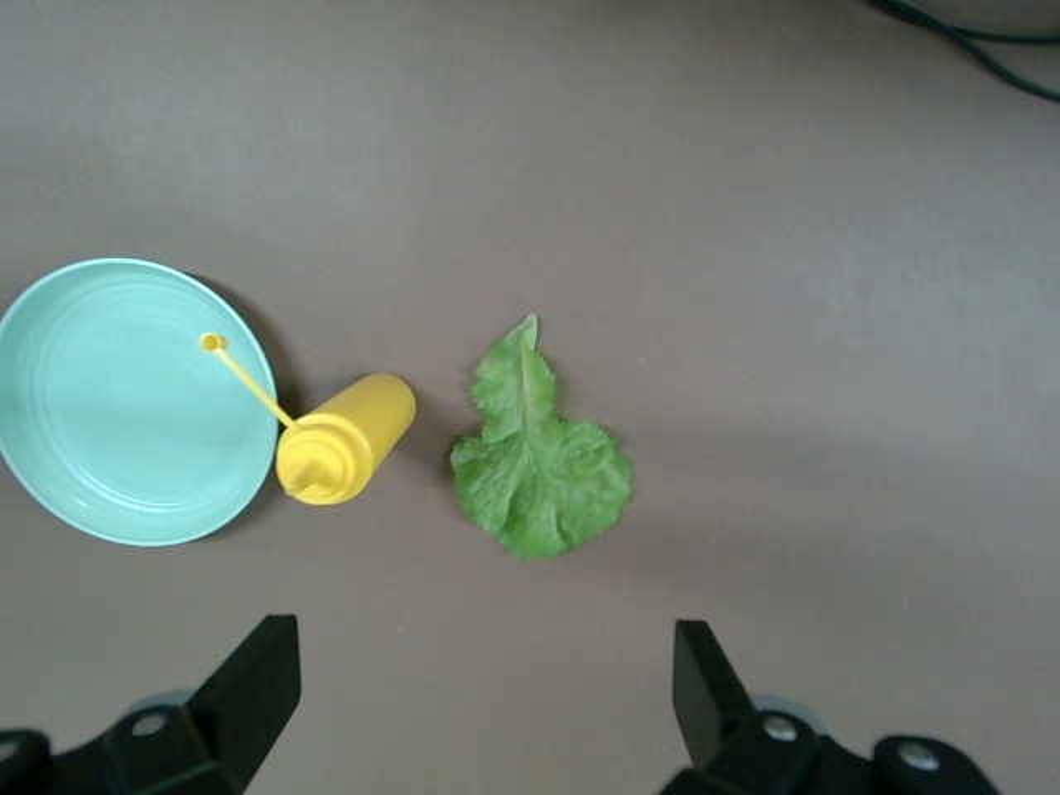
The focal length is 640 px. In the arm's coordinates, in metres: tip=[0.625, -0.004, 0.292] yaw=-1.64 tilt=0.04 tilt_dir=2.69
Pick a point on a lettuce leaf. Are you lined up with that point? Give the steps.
Lettuce leaf: at (542, 481)
Spot straight below the gripper: (520, 424)
Gap right in the picture ≈ 0.015 m
Gap up in the picture ≈ -0.041 m
Picture right, in the arm's axes = (cos(yaw), sin(yaw)) = (cos(-1.64), sin(-1.64)) = (-0.069, -0.998)
Picture up, in the arm's axes = (-sin(yaw), cos(yaw)) = (0.998, -0.069)
Move = gap right · picture right + gap up · picture up = 0.015 · (-0.069, -0.998) + (-0.041) · (0.998, -0.069) = (-0.042, -0.012) m
Target = tip + move = (0.625, -0.004) + (-0.042, -0.012) = (0.583, -0.016) m
Length of the move = √((-0.042)² + (-0.012)²) = 0.044 m
Lined up (within 0.02 m)? 0.044 ≥ 0.02, so no
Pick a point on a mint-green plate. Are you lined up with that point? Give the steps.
Mint-green plate: at (130, 429)
Spot straight below the gripper: (520, 424)
Gap right in the picture ≈ -0.278 m
Gap up in the picture ≈ -0.002 m
Picture right, in the arm's axes = (cos(yaw), sin(yaw)) = (cos(-1.64), sin(-1.64)) = (-0.069, -0.998)
Picture up, in the arm's axes = (-sin(yaw), cos(yaw)) = (0.998, -0.069)
Move = gap right · picture right + gap up · picture up = -0.278 · (-0.069, -0.998) + (-0.002) · (0.998, -0.069) = (0.017, 0.278) m
Target = tip + move = (0.625, -0.004) + (0.017, 0.278) = (0.642, 0.274) m
Length of the move = √(0.017² + 0.278²) = 0.279 m
Lined up (within 0.02 m)? 0.279 ≥ 0.02, so no
